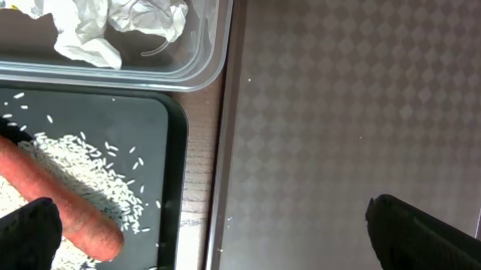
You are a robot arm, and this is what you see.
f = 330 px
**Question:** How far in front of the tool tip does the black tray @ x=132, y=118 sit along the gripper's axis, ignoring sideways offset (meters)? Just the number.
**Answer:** 0.145

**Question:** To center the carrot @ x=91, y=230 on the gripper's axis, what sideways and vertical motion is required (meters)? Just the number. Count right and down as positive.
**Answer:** [-0.082, 0.109]

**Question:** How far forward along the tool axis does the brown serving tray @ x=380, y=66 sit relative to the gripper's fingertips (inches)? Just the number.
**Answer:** 7.9

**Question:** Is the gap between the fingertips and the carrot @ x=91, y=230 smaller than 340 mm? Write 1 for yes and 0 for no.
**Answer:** 1

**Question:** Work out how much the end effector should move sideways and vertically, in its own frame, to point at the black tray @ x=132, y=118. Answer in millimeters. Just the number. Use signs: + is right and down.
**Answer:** [-60, 51]

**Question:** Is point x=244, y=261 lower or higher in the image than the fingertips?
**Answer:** lower

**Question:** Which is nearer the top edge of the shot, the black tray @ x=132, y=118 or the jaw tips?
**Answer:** the black tray @ x=132, y=118

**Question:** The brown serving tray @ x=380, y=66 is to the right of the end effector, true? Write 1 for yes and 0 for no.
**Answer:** 1

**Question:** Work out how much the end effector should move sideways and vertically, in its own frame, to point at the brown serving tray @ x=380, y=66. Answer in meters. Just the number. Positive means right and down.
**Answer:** [0.150, 0.029]

